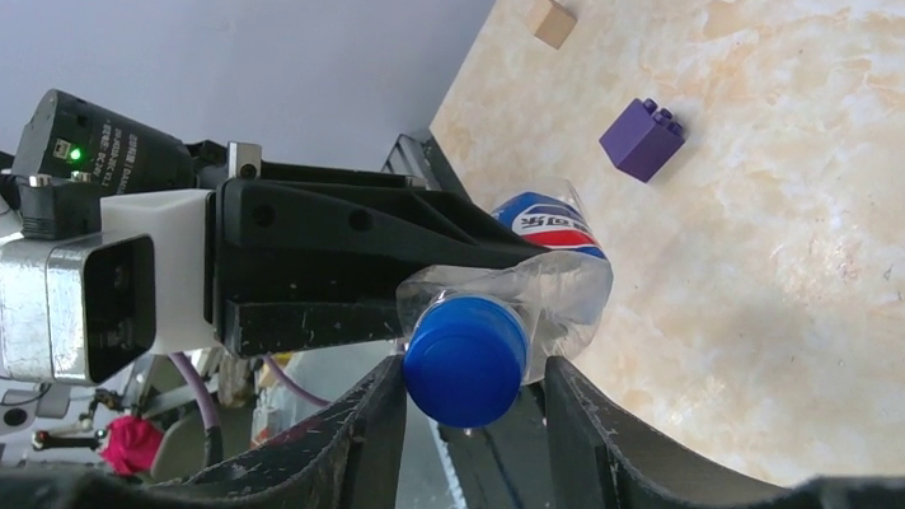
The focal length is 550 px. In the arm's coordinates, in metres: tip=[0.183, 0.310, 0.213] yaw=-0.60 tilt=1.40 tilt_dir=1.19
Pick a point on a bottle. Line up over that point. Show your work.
Bottle: at (488, 318)
Where the gripper would land: (809, 440)
Offset right in the picture ≈ 0.016 m (as if seen from straight overhead; perspective puts the point's pixel left of the landing spot)
Offset up in the picture ≈ 0.007 m
Picture right, in the arm's axes = (cos(yaw), sin(yaw)) = (cos(-0.60), sin(-0.60)) = (0.825, -0.565)
Picture up, in the arm's axes = (-sin(yaw), cos(yaw)) = (0.565, 0.825)
Move = offset right × picture right + offset up × picture up = 0.016 × (0.825, -0.565) + 0.007 × (0.565, 0.825) = (0.017, -0.003) m
Target = tip + move = (0.183, 0.310) + (0.017, -0.003) = (0.200, 0.307) m
Distance to move = √(0.017² + (-0.003)²) = 0.017 m
Lined up already (within 0.02 m)? 0.017 < 0.02, so yes
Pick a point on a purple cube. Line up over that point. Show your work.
Purple cube: at (642, 139)
Where the gripper would land: (809, 440)
Offset right in the picture ≈ -0.043 m
Offset up in the picture ≈ 0.191 m
Picture right, in the arm's axes = (cos(yaw), sin(yaw)) = (cos(-0.60), sin(-0.60)) = (0.825, -0.565)
Picture up, in the arm's axes = (-sin(yaw), cos(yaw)) = (0.565, 0.825)
Move = offset right × picture right + offset up × picture up = -0.043 × (0.825, -0.565) + 0.191 × (0.565, 0.825) = (0.072, 0.182) m
Target = tip + move = (0.183, 0.310) + (0.072, 0.182) = (0.255, 0.492) m
Distance to move = √(0.072² + 0.182²) = 0.196 m
Lined up already (within 0.02 m)? 0.196 ≥ 0.02, so no
